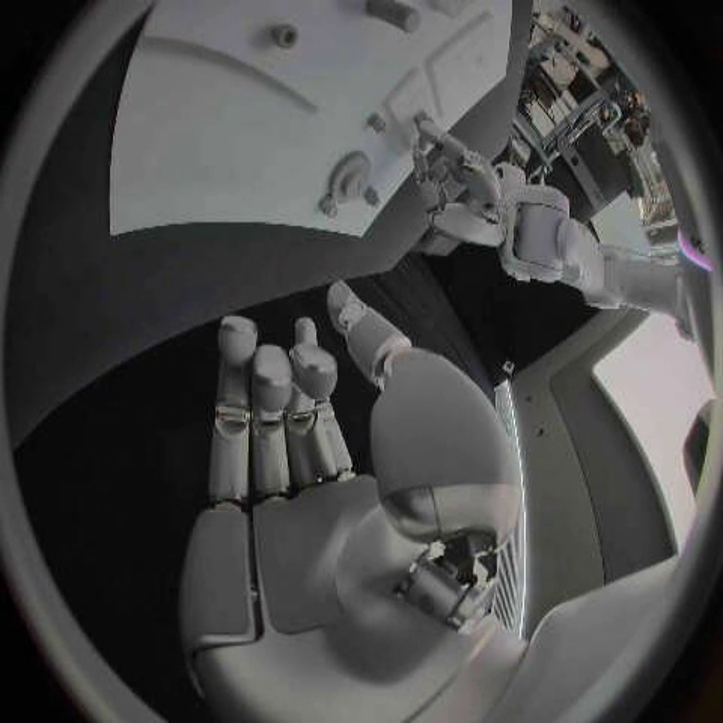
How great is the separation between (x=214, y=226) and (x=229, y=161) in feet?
0.185

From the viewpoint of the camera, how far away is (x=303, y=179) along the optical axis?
0.593 feet

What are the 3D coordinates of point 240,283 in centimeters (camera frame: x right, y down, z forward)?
(-15.6, -8.4, 24.4)

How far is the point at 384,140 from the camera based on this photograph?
20.0 cm

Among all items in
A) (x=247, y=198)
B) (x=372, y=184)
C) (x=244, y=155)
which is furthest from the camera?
(x=372, y=184)

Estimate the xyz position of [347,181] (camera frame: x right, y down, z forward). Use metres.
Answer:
(-0.009, -0.170, 0.206)

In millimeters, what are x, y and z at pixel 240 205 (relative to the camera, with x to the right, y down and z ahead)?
(-108, -117, 152)

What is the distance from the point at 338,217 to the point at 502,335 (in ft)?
12.095

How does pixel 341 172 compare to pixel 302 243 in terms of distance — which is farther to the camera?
pixel 302 243

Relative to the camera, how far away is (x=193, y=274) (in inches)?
6.61

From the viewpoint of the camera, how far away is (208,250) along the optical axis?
6.42 inches

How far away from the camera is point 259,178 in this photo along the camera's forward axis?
144 mm

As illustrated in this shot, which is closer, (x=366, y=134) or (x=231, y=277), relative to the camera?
(x=366, y=134)

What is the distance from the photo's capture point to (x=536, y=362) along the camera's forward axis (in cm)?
278.2

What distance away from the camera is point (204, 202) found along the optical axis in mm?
120

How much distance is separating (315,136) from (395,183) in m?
0.211

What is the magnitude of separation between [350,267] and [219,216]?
38.9 cm

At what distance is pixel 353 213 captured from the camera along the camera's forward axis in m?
0.302

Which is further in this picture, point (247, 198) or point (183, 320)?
point (183, 320)

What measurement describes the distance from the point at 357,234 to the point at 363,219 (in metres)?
0.038

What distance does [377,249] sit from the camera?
21.18 inches

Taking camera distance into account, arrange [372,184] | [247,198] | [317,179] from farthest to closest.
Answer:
1. [372,184]
2. [317,179]
3. [247,198]

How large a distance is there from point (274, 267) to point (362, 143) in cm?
18.2
